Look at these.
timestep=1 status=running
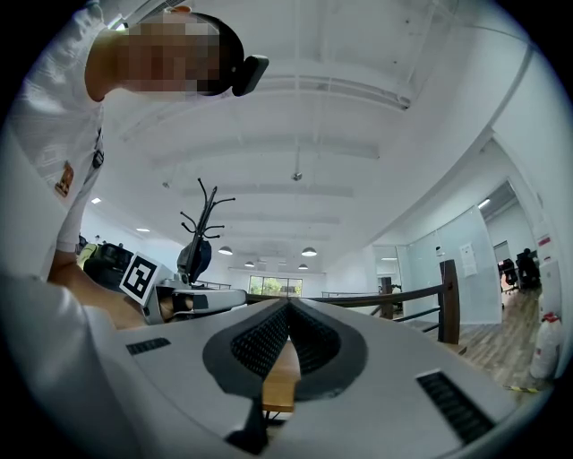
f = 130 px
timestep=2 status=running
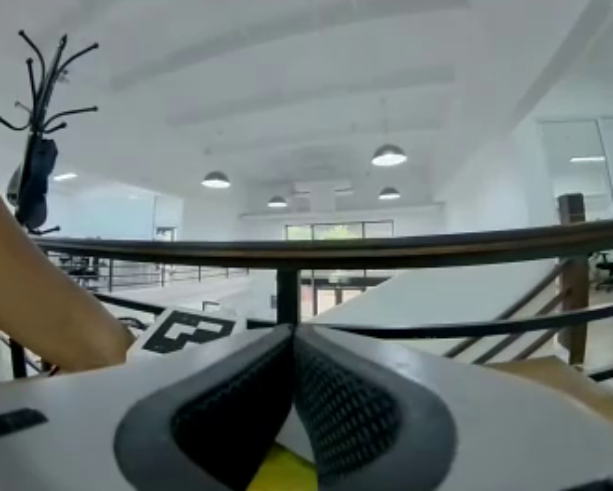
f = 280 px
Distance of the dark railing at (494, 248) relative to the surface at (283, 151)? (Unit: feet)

21.3 ft

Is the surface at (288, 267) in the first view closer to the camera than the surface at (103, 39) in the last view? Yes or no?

no

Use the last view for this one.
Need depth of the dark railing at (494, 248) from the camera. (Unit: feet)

2.1 ft

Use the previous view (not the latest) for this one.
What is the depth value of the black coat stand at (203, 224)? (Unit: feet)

3.1 ft

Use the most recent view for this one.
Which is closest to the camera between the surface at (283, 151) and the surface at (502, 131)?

the surface at (502, 131)

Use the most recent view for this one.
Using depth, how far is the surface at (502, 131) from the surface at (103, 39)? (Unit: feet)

19.8 ft

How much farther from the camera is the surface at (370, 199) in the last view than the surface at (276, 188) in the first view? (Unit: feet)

10.4 ft

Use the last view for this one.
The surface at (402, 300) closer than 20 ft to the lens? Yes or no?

yes

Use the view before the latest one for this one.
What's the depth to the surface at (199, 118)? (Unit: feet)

6.9 ft

